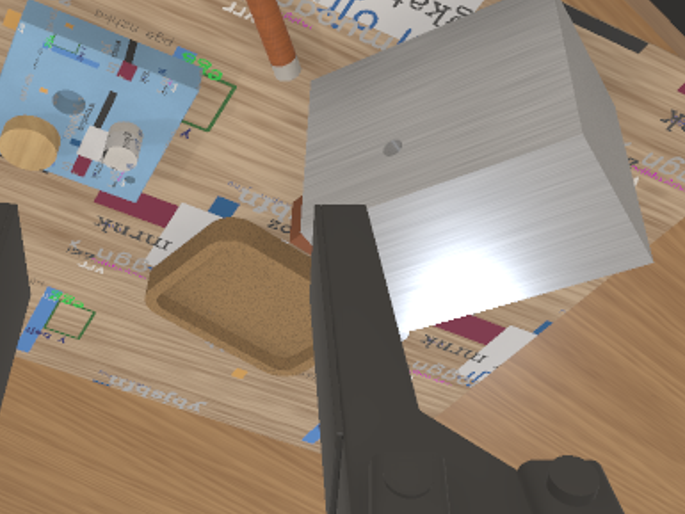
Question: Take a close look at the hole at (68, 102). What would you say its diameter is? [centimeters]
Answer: approximately 1.4 cm

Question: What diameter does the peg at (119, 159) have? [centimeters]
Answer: approximately 1.5 cm

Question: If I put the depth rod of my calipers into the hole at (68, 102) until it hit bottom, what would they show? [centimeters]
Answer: approximately 0.9 cm

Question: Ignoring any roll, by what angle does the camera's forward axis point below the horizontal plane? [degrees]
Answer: approximately 39 deg

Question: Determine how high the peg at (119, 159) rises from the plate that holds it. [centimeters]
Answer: approximately 1.6 cm

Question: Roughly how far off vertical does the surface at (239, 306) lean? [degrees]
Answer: approximately 90 deg

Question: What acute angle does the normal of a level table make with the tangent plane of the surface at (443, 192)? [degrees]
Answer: approximately 88 deg

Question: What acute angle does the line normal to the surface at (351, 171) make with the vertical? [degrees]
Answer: approximately 90 deg

